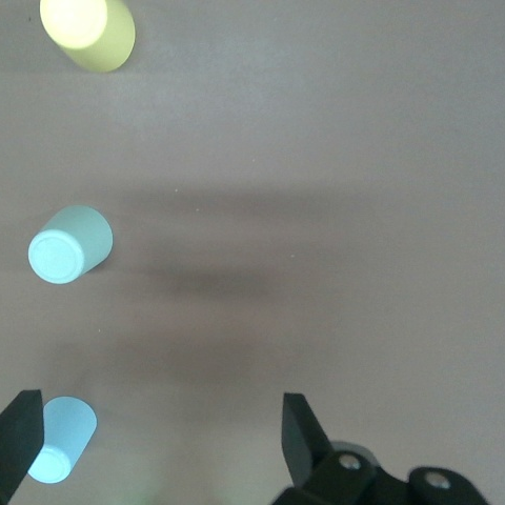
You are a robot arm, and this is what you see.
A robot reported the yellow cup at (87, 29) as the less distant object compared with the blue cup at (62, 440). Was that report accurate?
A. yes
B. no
A

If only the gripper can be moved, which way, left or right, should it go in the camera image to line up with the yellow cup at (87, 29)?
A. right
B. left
B

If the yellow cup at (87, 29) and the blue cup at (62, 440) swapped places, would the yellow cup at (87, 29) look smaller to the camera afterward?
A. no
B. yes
B

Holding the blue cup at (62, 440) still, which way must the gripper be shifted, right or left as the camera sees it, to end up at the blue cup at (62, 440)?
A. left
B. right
A

